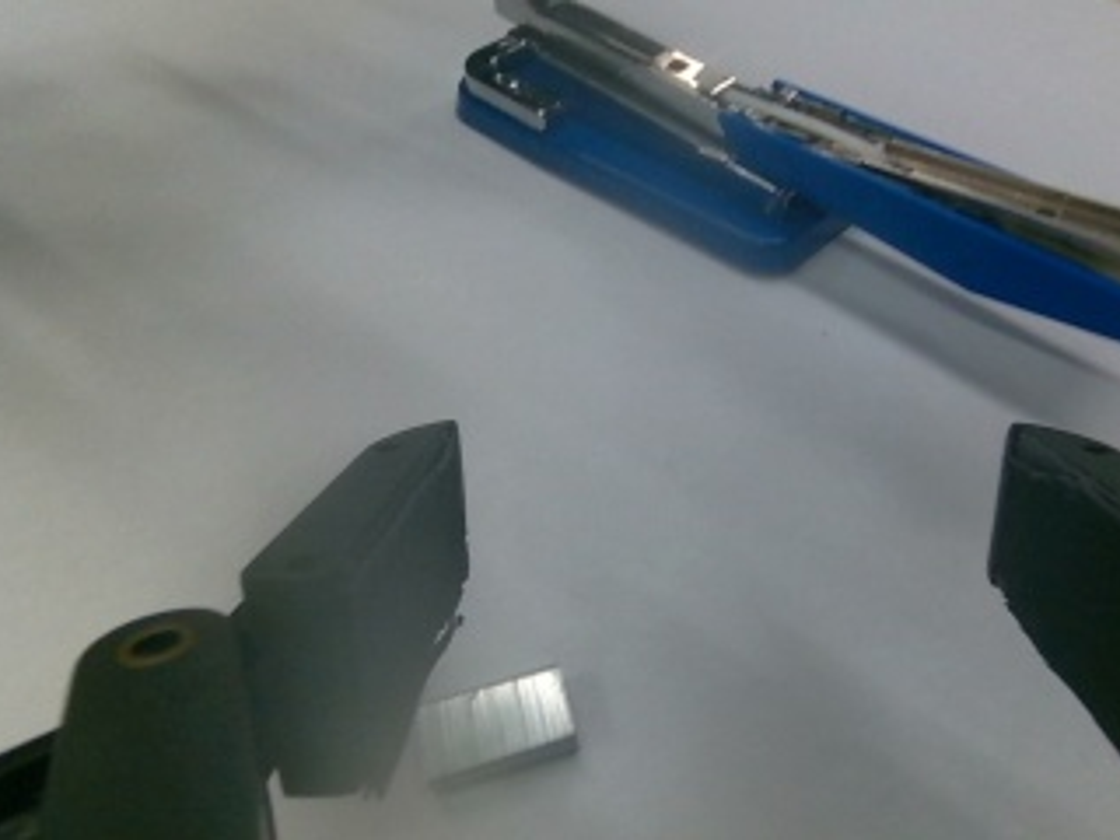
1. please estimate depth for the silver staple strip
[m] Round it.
0.12
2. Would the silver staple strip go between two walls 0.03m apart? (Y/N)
Y
